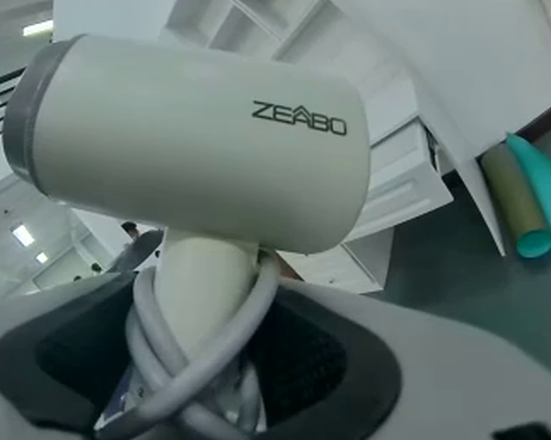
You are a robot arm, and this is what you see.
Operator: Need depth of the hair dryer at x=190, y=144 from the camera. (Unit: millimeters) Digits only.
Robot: 69
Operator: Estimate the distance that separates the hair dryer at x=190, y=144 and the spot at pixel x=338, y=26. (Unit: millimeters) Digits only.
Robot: 1432
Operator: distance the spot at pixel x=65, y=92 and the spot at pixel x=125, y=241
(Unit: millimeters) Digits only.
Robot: 2578
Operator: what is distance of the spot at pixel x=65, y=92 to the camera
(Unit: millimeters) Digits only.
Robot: 54
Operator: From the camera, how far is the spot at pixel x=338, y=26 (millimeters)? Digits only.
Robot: 1098
